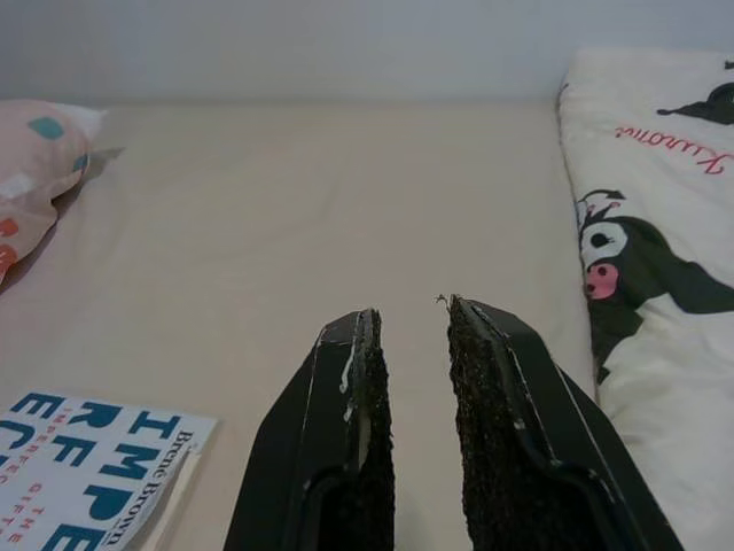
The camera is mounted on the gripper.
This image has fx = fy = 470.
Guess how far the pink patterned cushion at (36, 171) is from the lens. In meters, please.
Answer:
That's 0.631 m.
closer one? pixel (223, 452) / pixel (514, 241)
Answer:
Pixel (223, 452) is nearer.
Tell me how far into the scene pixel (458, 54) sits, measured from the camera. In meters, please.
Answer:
Around 0.843 m.
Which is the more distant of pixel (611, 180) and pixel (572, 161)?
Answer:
I'd go with pixel (572, 161).
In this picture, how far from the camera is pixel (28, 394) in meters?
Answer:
It's 0.463 m away.
